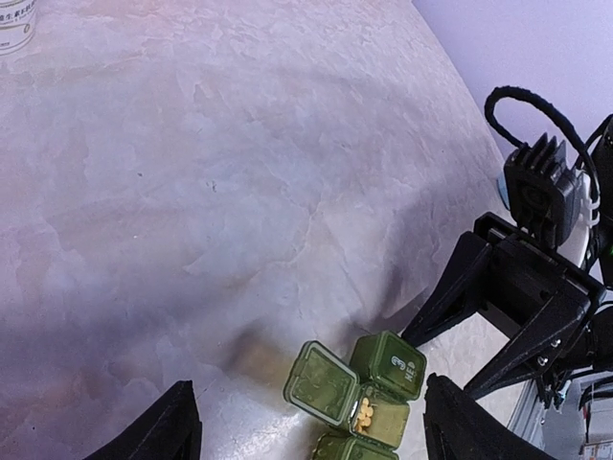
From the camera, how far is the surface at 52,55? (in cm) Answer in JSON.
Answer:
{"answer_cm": 12.1}
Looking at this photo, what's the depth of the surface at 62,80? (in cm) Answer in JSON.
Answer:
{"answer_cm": 12.2}
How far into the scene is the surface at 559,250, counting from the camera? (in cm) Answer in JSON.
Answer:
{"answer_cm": 16.5}
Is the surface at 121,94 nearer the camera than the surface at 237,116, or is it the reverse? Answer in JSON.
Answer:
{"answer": "surface at 121,94"}
